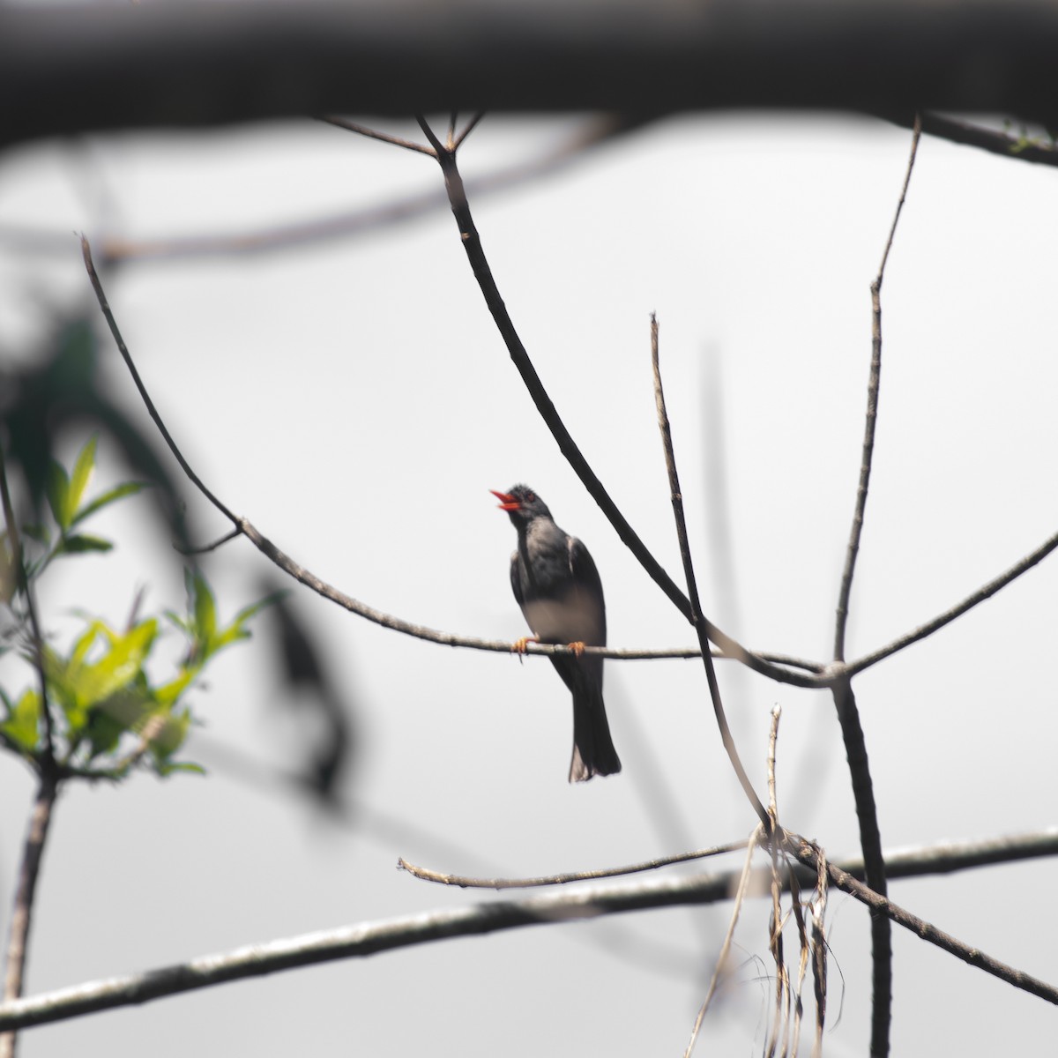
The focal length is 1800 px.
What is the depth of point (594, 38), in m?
0.975
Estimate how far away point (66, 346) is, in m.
1.117
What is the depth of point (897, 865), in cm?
157.5
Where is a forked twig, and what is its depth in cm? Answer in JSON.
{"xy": [557, 424], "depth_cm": 135.5}
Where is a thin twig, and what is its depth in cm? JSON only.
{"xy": [324, 586], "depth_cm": 152.7}
